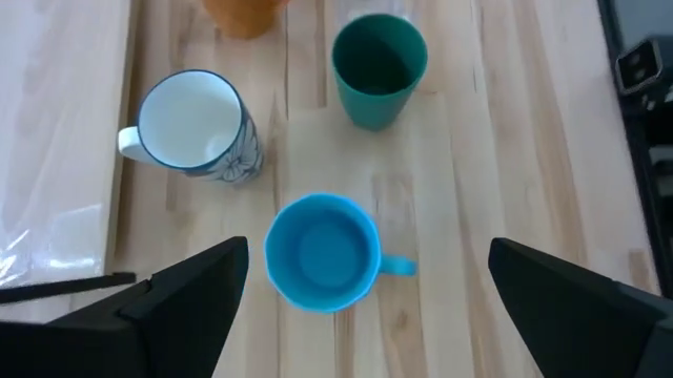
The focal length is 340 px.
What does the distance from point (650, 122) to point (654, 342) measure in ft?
1.369

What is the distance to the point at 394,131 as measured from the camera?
36.9 centimetres

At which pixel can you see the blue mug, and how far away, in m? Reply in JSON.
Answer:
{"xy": [321, 252], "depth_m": 0.341}

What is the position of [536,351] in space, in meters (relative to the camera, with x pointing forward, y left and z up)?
(0.086, -0.050, -0.041)

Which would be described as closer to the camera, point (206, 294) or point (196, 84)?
point (206, 294)

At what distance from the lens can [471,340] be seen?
32.6 centimetres

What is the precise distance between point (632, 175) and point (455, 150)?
18.4cm

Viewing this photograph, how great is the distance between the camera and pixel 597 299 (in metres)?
0.067

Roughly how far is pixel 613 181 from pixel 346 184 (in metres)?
0.279

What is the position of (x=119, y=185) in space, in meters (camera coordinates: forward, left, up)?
(0.330, 0.215, 0.007)

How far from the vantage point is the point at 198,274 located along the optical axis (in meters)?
0.077

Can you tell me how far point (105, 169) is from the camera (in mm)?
323

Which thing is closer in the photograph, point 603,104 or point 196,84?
point 196,84

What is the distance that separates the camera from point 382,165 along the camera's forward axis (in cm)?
36.2

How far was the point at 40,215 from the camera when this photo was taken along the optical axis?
31.6 cm

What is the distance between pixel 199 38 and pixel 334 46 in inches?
8.25

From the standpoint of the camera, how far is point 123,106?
13.38 inches

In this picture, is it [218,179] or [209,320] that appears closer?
[209,320]
